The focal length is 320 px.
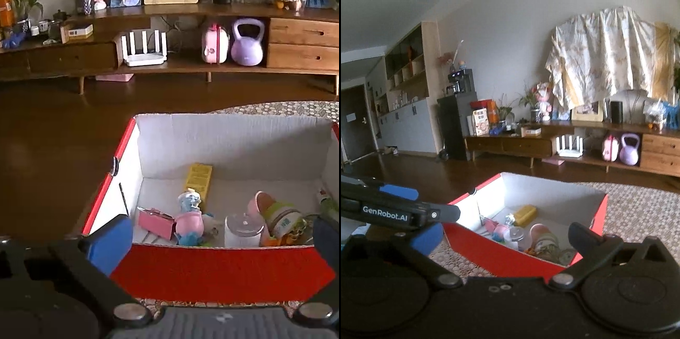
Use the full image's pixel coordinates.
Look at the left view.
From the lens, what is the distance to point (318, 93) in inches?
67.30

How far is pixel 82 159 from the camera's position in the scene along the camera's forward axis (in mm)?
1408

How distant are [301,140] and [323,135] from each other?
0.106ft

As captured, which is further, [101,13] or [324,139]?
[101,13]

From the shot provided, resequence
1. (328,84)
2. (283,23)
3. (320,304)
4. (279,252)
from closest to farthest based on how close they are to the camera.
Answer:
(320,304) → (279,252) → (283,23) → (328,84)

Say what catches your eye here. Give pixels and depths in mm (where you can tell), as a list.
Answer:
- long wooden sideboard [184,68]: 1707 mm
- pink clip [155,224]: 393 mm
- clear jar [246,231]
- tipped pink cup [260,203]: 355 mm
- red box [223,273]: 262 mm
- yellow pack [199,176]: 428 mm

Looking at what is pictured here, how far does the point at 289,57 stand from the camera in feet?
5.12

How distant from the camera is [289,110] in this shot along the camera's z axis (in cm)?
62.0

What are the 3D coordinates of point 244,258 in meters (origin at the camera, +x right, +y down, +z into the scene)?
(0.059, 0.073, 0.246)

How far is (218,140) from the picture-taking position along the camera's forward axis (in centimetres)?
42.6

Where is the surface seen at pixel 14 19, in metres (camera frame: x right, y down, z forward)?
(-1.114, -0.982, 1.820)

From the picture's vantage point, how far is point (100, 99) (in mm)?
1821

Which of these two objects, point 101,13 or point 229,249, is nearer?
point 229,249

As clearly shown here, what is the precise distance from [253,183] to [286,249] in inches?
8.90

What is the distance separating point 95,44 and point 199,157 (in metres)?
1.43

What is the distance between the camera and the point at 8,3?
174.0 cm

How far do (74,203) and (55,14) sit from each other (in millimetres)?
1249

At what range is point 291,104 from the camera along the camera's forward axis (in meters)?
0.64
